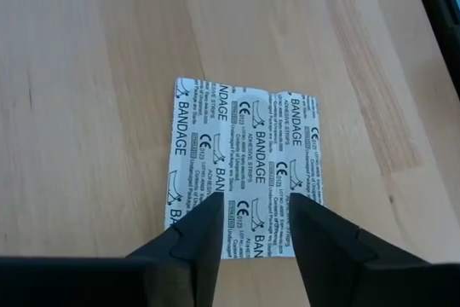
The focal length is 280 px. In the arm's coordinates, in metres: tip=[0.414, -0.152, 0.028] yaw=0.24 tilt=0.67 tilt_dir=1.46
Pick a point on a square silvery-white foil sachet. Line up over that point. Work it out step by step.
Square silvery-white foil sachet: at (244, 166)
Going straight down, the gripper lands at: (234, 210)
Error right in the picture ≈ 0.005 m
Error up in the picture ≈ 0.022 m
Picture right, in the arm's axes = (cos(yaw), sin(yaw)) = (cos(0.24), sin(0.24)) = (0.971, 0.238)
Picture up, in the arm's axes = (-sin(yaw), cos(yaw)) = (-0.238, 0.971)
Move = error right * picture right + error up * picture up = 0.005 * (0.971, 0.238) + 0.022 * (-0.238, 0.971) = (0.000, 0.023) m
New position = tip + move = (0.414, -0.152) + (0.000, 0.023) = (0.414, -0.129) m
Length of the move = sqrt(0.000^2 + 0.023^2) = 0.023 m
Lined up before the move (within 0.02 m)? 0.023 >= 0.02, so no
